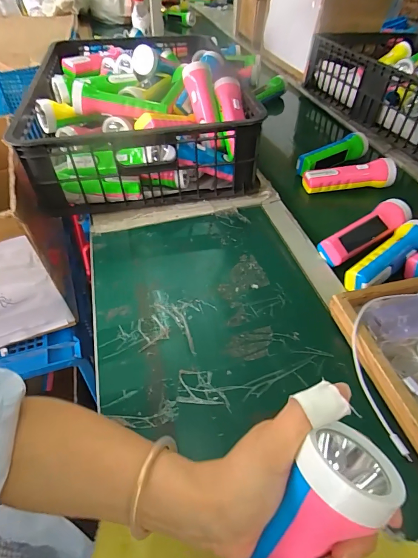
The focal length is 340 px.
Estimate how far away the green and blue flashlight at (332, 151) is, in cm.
69.1
